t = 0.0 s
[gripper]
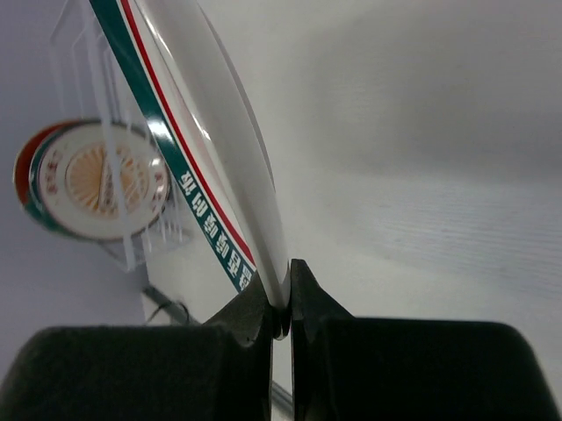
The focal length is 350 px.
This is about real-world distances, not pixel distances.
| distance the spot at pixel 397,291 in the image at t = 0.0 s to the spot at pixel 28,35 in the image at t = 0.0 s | 33.6 inches |
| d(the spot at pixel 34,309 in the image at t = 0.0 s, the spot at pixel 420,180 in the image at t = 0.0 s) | 34.1 inches |
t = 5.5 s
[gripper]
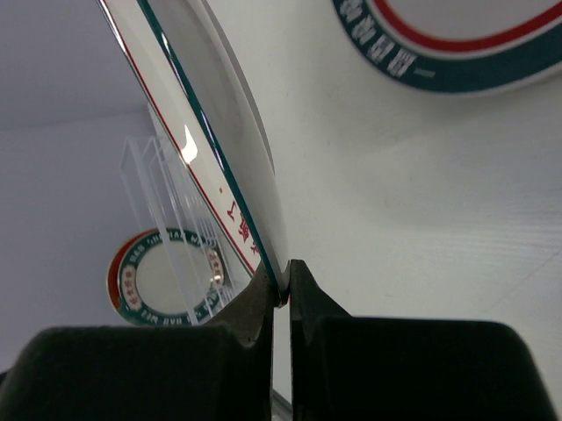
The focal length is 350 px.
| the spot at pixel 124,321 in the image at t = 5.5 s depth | 34.2 inches |
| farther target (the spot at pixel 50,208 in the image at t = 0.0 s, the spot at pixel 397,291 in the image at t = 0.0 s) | the spot at pixel 50,208 in the image at t = 0.0 s |
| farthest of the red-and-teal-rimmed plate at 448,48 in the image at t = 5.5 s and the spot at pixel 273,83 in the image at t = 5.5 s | the spot at pixel 273,83 in the image at t = 5.5 s |
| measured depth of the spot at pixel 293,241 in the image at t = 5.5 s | 16.8 inches |
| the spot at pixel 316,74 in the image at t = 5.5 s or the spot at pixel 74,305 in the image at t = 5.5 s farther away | the spot at pixel 74,305 in the image at t = 5.5 s |
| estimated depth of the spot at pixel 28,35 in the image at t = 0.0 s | 27.4 inches |
